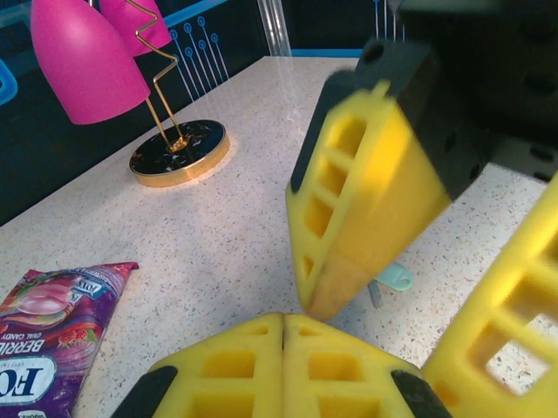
Distance of the point at (514,182) from the lens? Round it. Spell it out. -> Thirty-three centimetres
What's the distance to the pale key at (394,276) from the camera position? Round it. Spell it out. -> Twenty-eight centimetres
Assess if the point at (202,270) is at a larger distance from the camera than the point at (425,119). (Y/N) -> Y
Would the point at (96,41) be more than 20 centimetres from the camera in this shot? (Y/N) -> Y
What's the z-distance of the point at (381,97) from the camera? Round it. Spell it out. -> Eight centimetres
